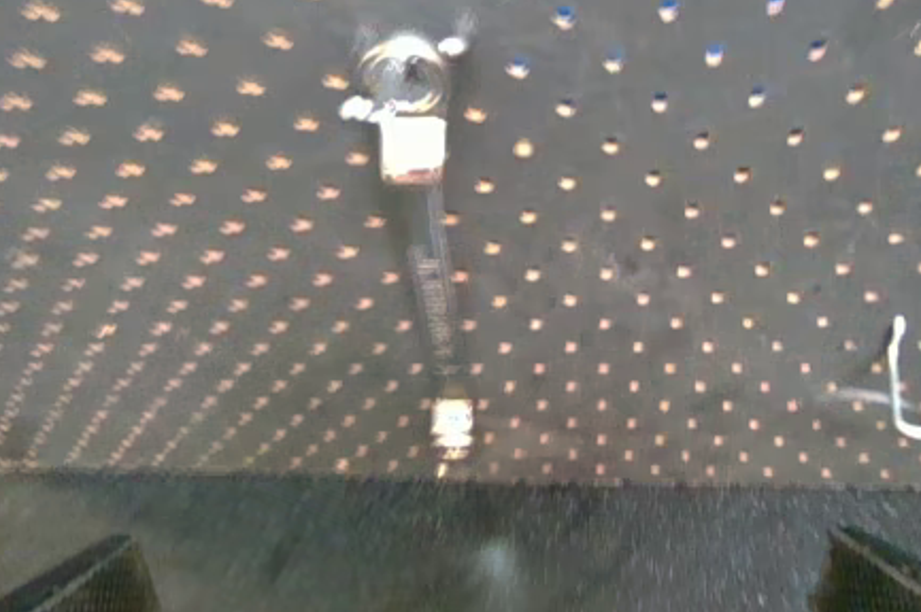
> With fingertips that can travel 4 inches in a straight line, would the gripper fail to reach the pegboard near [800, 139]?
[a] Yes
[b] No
a
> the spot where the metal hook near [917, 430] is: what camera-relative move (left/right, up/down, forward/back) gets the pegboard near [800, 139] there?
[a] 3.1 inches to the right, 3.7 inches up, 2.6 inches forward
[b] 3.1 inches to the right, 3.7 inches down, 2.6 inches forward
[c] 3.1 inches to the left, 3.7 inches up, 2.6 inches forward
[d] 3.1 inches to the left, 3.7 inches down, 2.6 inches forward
b
